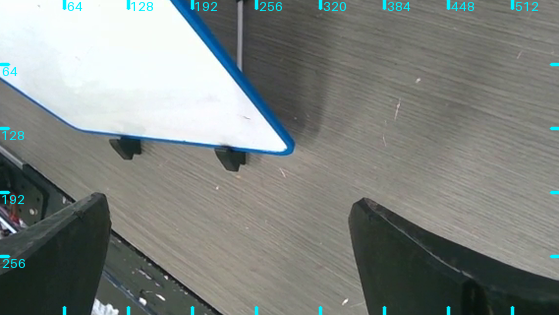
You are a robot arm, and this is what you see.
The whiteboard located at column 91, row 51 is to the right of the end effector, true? no
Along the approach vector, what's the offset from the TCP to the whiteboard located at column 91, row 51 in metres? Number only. 0.165
